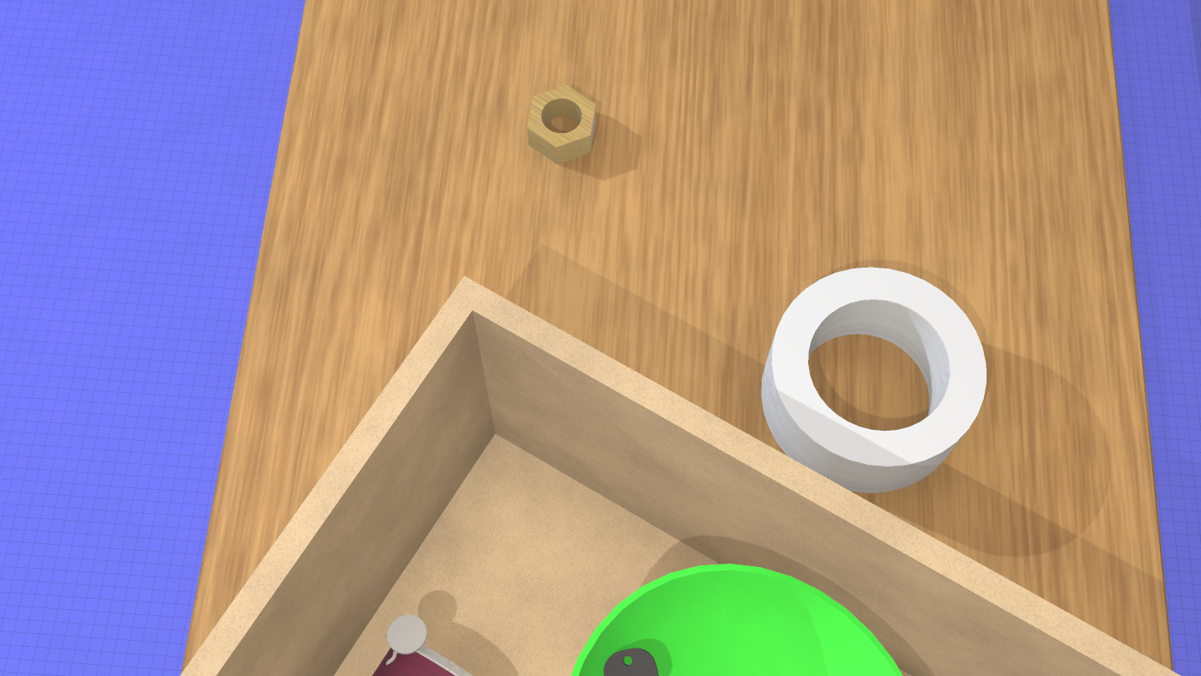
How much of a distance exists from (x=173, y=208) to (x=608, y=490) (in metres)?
1.19

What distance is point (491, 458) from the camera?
2.481 ft

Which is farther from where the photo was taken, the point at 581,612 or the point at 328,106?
the point at 328,106

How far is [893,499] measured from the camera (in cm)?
75.2

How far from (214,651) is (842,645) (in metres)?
0.28

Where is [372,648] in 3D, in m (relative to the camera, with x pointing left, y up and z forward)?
(0.119, -0.163, 0.715)

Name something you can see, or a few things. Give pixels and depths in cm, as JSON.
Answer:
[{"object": "nut", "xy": [556, 108], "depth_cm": 83.7}]

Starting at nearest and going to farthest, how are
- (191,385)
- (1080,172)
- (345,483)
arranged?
(345,483)
(1080,172)
(191,385)

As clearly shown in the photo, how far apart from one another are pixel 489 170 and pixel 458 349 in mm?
238

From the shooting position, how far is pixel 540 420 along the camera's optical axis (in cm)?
69.4

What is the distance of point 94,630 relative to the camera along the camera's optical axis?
1.54m

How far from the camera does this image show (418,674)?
646 millimetres

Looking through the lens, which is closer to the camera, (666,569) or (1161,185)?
(666,569)

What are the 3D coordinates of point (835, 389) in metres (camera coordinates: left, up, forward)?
(-0.133, -0.029, 0.778)

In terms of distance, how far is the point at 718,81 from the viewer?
2.815ft

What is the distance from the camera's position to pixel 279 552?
564 mm

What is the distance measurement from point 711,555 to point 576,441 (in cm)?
10.3

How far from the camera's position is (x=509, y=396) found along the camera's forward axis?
0.69 metres
